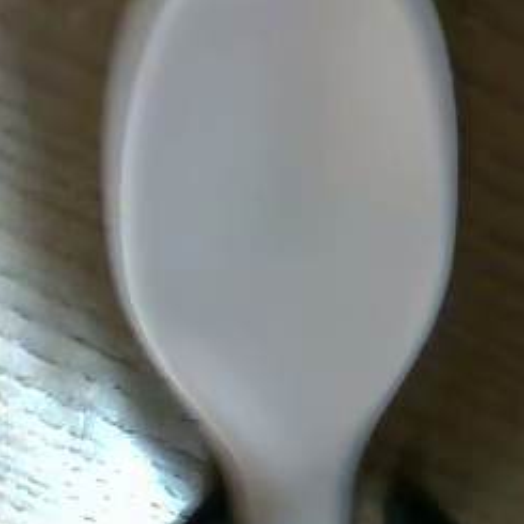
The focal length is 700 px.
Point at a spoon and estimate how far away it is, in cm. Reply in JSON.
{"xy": [281, 170], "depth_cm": 7.0}
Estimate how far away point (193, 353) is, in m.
0.078
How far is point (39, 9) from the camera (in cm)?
6.7
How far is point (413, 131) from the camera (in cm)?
6.9
